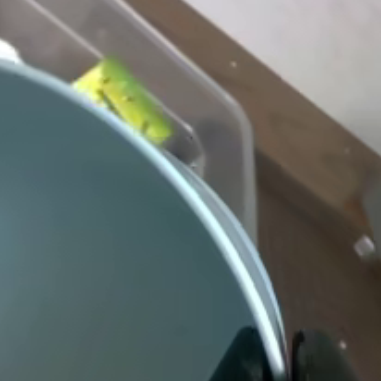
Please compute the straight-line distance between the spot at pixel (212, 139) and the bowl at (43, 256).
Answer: 24 centimetres
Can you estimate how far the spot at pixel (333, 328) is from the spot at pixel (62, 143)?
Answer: 44 centimetres
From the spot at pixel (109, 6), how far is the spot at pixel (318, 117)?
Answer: 49 centimetres
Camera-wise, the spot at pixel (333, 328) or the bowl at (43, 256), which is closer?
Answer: the bowl at (43, 256)
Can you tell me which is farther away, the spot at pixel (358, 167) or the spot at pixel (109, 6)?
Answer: the spot at pixel (358, 167)
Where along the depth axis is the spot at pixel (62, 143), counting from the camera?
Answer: 13 centimetres
